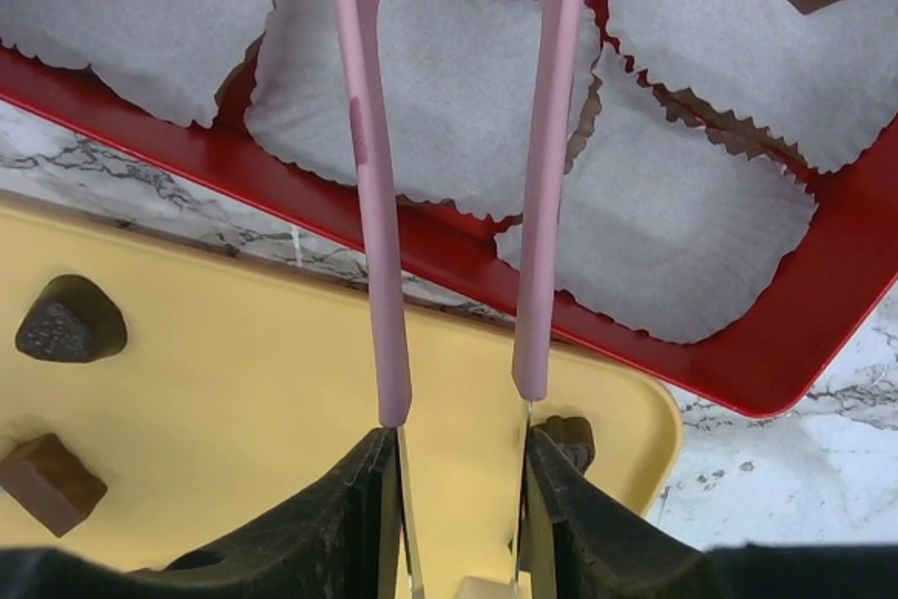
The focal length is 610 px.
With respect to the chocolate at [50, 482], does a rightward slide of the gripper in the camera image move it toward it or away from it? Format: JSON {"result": "away from it"}
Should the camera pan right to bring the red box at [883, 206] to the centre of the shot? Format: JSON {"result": "yes"}
